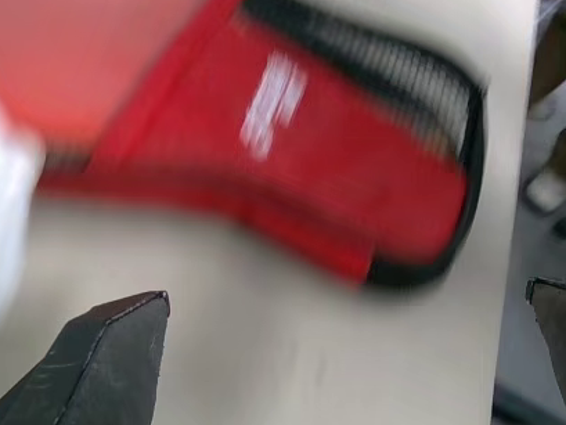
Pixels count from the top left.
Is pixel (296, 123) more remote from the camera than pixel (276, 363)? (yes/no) yes
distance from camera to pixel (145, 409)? 9 cm
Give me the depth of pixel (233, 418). 15 cm
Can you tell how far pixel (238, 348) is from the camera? 16 cm
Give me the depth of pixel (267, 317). 17 cm
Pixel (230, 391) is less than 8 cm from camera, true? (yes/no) no
